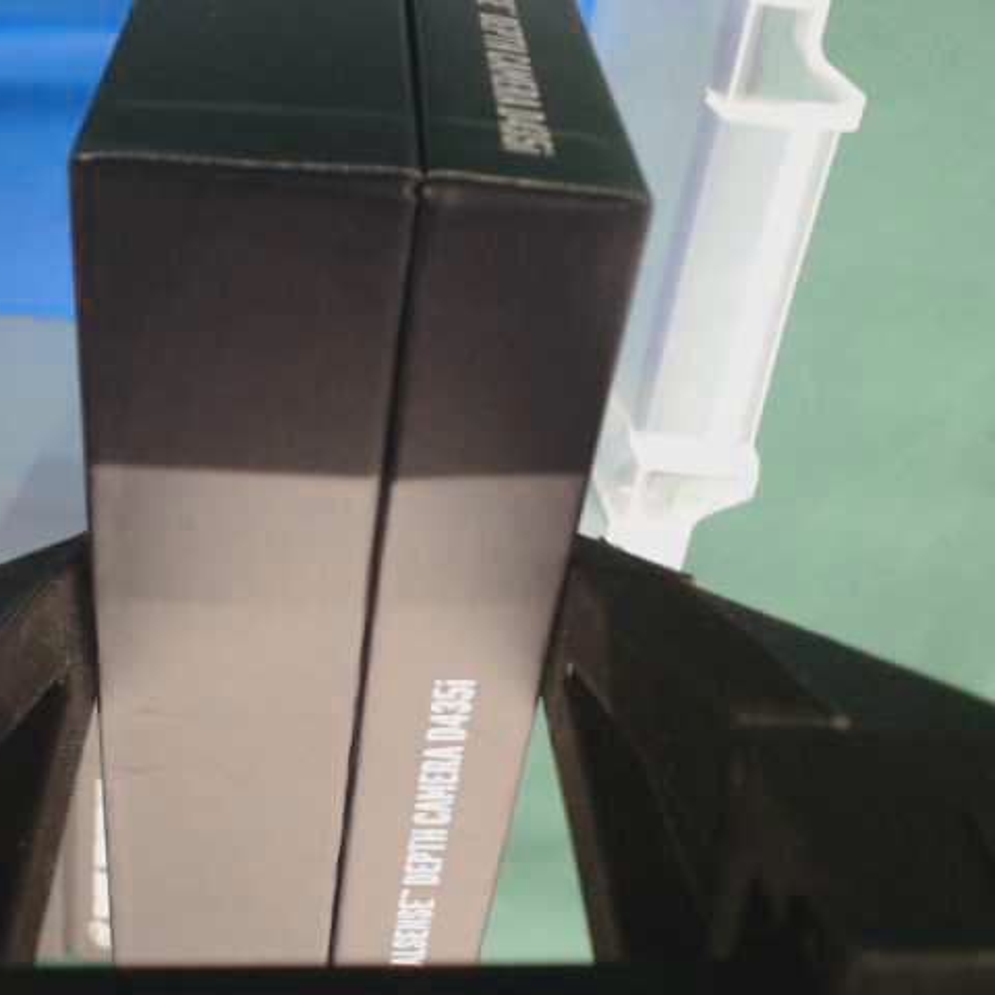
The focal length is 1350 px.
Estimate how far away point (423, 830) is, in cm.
16.0
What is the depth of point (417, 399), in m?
0.123
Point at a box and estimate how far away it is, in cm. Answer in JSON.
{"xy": [351, 519], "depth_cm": 13.2}
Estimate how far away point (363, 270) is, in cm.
11.3
